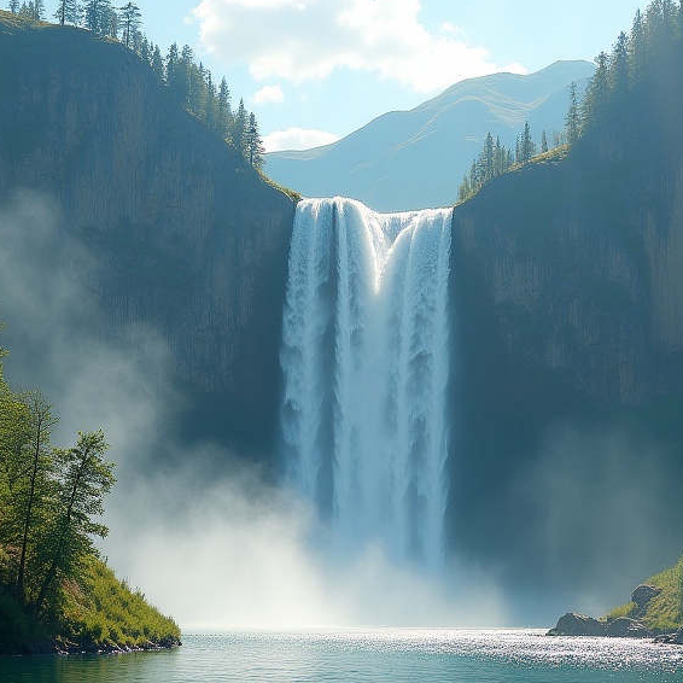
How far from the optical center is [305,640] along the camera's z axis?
72.2m

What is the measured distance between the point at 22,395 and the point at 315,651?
2223 centimetres

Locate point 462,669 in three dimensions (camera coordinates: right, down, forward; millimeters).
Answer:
(5695, 15359, 46455)

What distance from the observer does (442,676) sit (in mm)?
41744

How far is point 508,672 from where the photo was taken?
1750 inches

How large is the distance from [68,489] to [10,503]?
2.80 m

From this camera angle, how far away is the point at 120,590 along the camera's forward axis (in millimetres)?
62713

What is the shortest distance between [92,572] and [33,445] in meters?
11.2

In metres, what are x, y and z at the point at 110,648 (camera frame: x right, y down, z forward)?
(-12.13, 16.21, 53.34)

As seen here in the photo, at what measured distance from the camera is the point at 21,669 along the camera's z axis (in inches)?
1509

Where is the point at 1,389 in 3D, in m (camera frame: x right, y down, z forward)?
(-18.13, 2.59, 54.86)

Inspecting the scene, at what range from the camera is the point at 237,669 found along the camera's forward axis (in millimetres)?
44713

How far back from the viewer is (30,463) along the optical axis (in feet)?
169

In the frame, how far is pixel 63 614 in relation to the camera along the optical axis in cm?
5001

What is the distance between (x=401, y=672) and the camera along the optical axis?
4324cm

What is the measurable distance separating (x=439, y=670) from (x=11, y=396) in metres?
27.8
